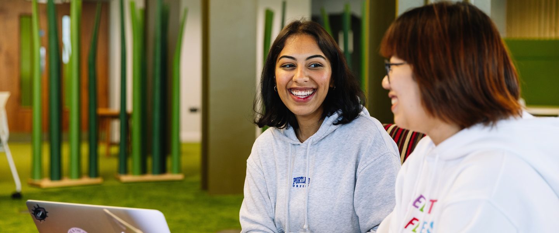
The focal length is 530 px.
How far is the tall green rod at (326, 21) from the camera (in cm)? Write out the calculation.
Endpoints: (323, 7), (329, 34)
Physical size ≈ 21.3 cm
Size in the image = √((329 - 323)² + (34 - 7)²) = 28 px
Distance from the camera = focal length · physical size / size in the image = 530 · 21.3 / 28 = 403.2 cm
